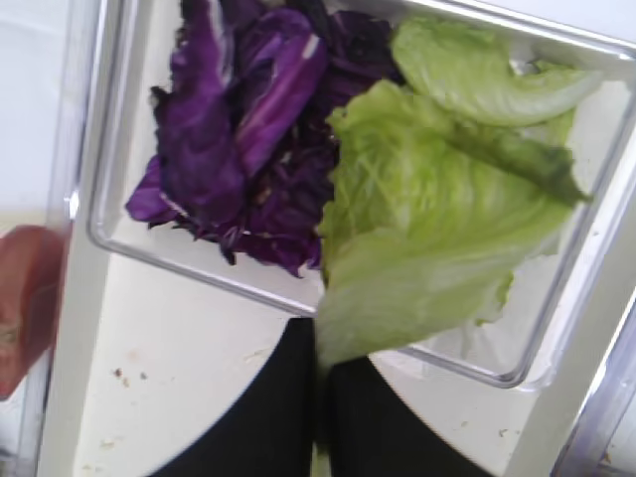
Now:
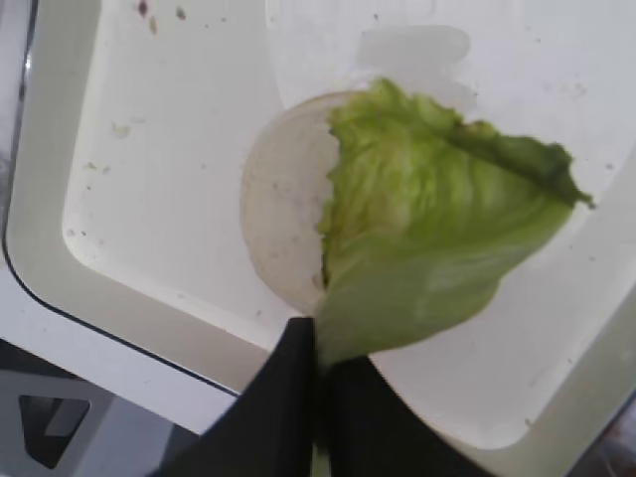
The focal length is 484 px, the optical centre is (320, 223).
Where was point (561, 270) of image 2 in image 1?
out of view
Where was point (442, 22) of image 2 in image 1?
hidden
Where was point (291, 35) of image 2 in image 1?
[212, 387]
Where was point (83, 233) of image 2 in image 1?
out of view
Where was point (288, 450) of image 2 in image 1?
on the gripper
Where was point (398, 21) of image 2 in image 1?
hidden
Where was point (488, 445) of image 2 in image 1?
out of view
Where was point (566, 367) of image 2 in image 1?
out of view
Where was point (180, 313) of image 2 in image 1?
out of view
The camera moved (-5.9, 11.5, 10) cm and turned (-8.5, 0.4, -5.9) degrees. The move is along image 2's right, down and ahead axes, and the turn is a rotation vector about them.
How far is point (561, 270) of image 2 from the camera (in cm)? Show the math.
Match in image 1: out of view, so can't triangulate
Depth by eye ≈ 19.4 cm
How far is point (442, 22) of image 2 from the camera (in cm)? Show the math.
Match in image 1: hidden, so can't triangulate
Depth by eye ≈ 17.4 cm
